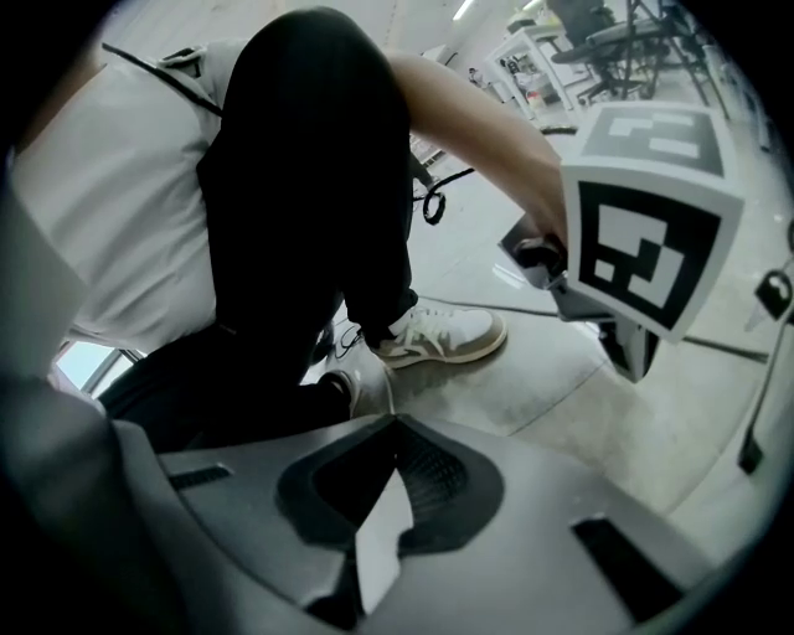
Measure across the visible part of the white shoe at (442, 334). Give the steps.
Physical size ≈ 18.9 cm
Endpoints: (395, 338), (506, 329)
Apparent size = √((506 − 395)² + (338 − 329)²) = 111 px
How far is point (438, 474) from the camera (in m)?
0.067
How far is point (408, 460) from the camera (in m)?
0.092
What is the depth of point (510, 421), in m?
0.201
